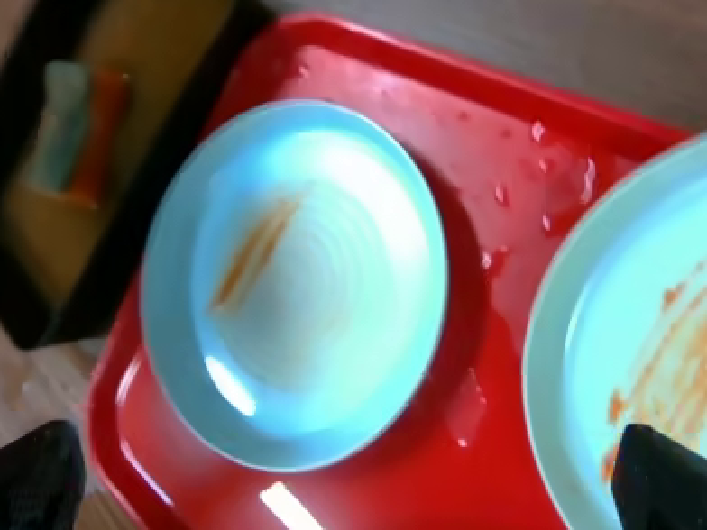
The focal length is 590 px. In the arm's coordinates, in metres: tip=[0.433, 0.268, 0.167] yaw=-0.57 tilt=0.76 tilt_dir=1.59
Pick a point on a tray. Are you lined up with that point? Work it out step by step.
Tray: pixel (498, 438)
Where the gripper would land, going straight down: (530, 390)
Gap right in the image ≈ -0.019 m
Gap up in the image ≈ -0.023 m
Image right, in the arm's axes = (cos(yaw), sin(yaw)) = (cos(-0.57), sin(-0.57)) = (0.842, -0.540)
Image up, in the arm's axes = (-sin(yaw), cos(yaw)) = (0.540, 0.842)
Move = gap right · image right + gap up · image up = -0.019 · (0.842, -0.540) + (-0.023) · (0.540, 0.842) = (-0.028, -0.009) m
Target = tip + move = (0.433, 0.268) + (-0.028, -0.009) = (0.405, 0.259) m
Distance to move = √((-0.028)² + (-0.009)²) = 0.029 m
Lined up (within 0.02 m)? 0.029 ≥ 0.02, so no
